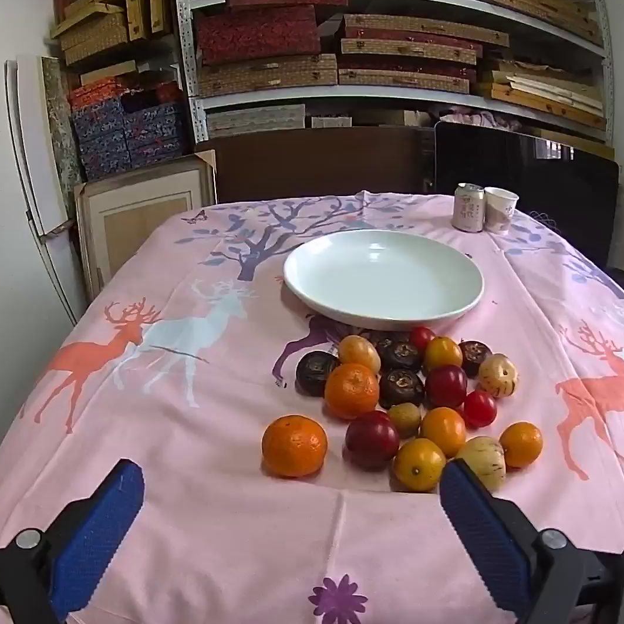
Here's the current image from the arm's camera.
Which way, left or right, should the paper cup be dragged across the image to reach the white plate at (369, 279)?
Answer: left
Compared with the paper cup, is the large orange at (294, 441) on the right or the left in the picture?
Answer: left
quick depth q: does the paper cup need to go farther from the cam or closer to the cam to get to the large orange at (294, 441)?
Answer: closer
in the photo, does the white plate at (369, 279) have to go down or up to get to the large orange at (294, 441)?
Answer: down
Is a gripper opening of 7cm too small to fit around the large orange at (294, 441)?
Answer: no
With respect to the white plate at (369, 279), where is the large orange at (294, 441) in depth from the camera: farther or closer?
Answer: closer
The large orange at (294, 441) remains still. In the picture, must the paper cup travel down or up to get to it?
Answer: down
